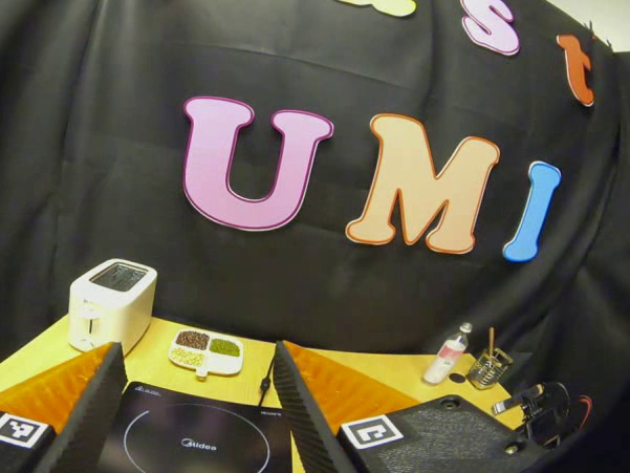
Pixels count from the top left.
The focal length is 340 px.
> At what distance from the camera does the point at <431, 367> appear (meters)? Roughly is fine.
0.74 m
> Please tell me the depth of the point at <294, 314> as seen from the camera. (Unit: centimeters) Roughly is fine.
80 cm
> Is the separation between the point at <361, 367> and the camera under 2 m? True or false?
true
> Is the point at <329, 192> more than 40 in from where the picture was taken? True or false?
false
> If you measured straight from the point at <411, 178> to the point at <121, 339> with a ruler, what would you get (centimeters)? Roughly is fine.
69 cm
